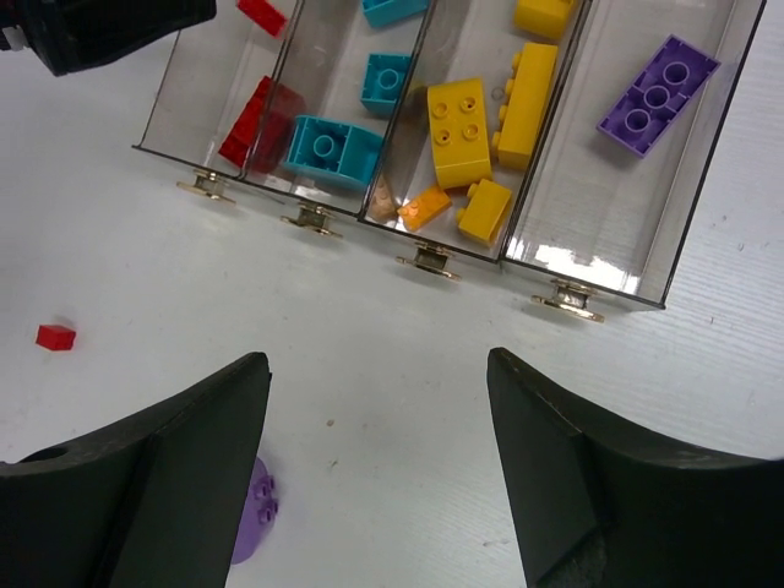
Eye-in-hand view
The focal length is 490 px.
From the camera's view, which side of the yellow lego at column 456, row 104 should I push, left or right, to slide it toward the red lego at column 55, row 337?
Right.

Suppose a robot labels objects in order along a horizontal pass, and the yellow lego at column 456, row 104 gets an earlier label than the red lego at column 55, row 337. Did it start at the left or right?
Right.

